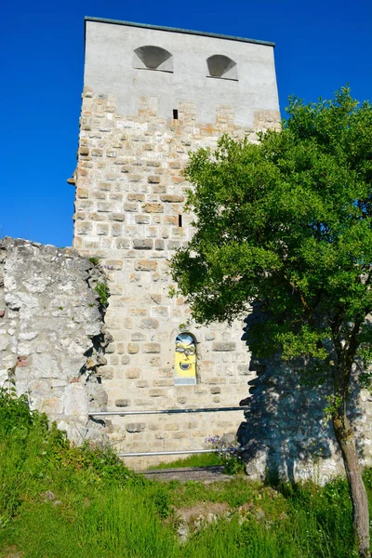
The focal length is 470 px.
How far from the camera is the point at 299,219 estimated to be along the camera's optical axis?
5113 millimetres

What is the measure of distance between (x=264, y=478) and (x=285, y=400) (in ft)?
3.57

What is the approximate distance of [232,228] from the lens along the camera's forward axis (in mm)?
5809

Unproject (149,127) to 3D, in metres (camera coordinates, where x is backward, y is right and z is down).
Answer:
(-11.25, -0.87, -3.59)

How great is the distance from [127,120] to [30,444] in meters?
7.92

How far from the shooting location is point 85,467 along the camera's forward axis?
19.1 feet

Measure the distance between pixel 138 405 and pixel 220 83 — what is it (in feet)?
26.8

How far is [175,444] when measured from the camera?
31.6 feet

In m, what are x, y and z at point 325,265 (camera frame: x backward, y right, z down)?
(-4.91, 1.45, -0.14)

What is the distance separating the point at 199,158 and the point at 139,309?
4.50 meters

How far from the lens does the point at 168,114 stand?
11477 mm

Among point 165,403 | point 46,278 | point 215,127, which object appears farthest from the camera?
point 215,127

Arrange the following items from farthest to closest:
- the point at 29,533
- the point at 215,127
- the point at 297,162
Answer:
the point at 215,127
the point at 297,162
the point at 29,533

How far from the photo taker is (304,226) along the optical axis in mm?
5324

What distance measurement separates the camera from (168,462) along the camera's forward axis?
938cm

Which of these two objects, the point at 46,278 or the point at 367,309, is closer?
the point at 367,309

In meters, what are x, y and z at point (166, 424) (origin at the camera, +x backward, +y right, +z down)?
(-9.73, -0.39, 2.99)

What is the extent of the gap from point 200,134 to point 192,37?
9.32 feet

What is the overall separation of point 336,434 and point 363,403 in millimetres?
1662

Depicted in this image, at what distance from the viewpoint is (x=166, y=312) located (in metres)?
10.2

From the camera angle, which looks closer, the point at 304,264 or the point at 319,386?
the point at 304,264

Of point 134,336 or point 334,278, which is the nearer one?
point 334,278

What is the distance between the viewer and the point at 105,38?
38.3 feet
